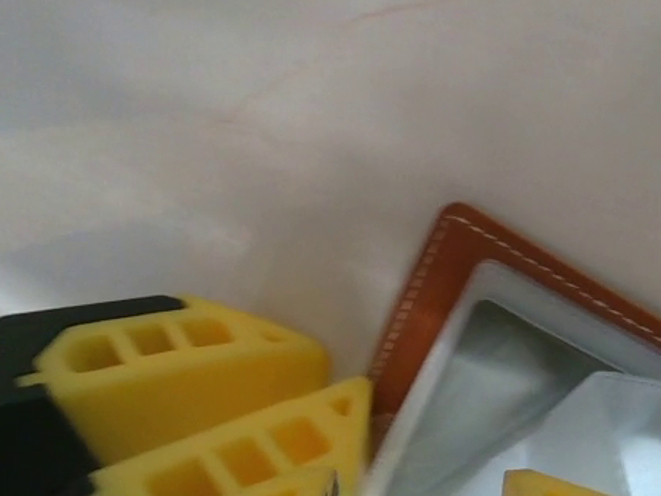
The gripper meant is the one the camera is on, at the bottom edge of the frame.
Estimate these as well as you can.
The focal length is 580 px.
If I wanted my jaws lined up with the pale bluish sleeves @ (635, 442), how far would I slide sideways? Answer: 1.6 in right
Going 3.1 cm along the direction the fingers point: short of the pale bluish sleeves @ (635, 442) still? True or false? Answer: False
